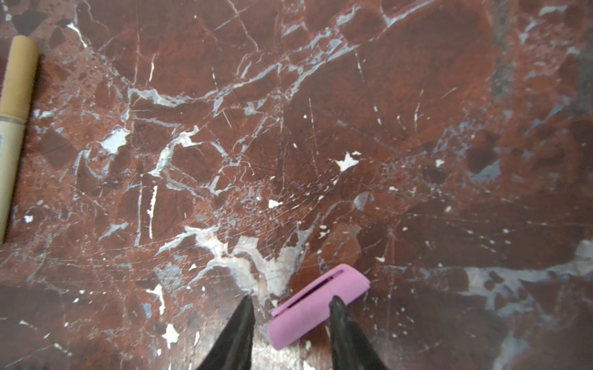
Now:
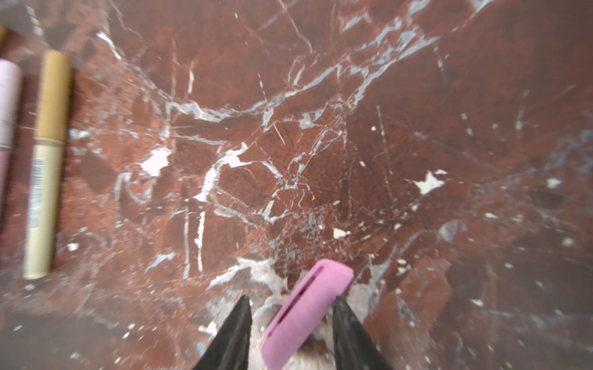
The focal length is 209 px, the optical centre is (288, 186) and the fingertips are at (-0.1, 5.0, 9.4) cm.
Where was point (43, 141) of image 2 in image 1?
[4, 118]
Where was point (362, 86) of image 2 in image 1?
[297, 81]
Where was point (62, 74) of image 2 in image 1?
[29, 57]
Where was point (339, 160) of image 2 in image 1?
[276, 142]
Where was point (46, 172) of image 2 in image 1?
[6, 147]
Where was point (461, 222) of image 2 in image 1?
[370, 194]
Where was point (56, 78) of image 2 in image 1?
[22, 61]
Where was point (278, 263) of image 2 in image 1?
[220, 230]
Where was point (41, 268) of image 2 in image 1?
out of view
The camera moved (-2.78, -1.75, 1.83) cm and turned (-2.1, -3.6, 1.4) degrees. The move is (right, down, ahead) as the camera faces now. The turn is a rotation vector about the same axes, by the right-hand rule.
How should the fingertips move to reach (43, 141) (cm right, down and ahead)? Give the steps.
Match in image 1: (4, 118)
Lens distortion: small, but non-square pixels can throw off triangulation
Estimated depth ≈ 13.5 cm
Right of the camera = (x − centre x) × depth / focal length = (43 − 288) × 13.5 / 209 = -15.8 cm
Down from the camera = (y − centre y) × depth / focal length = (141 − 186) × 13.5 / 209 = -2.9 cm
From the fingertips = (right, down, depth) − fingertips = (-15.8, -2.9, 13.5) − (-0.1, 5.0, 9.4) = (-15.7, -7.9, 4.1) cm
Between the fingers? no
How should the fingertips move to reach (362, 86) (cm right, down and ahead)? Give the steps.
Match in image 1: (297, 81)
Lens distortion: small
Without the rotation = (297, 81) rotated by (2.1, 3.6, -1.4) degrees = (308, 70)
Shift in x = 308 − 362 = -54 px
Pixels from centre = 308 − 288 = 20 px
Depth = (focal length × move right − pixels from centre × move ahead) / shift = (209 × (-2.78) − 20 × 1.83) / (-54) = (-581.02 − 36.6) / (-54) = -617.62 / (-54) = 11.4 cm
Right of the camera ≈ 4.0 cm
Down from the camera ≈ -5.1 cm
From the fingertips = (right, down, depth) − fingertips = (4.0, -5.1, 11.4) − (-0.1, 5.0, 9.4) = (4.1, -10.1, 2.0) cm
Between the fingers? no
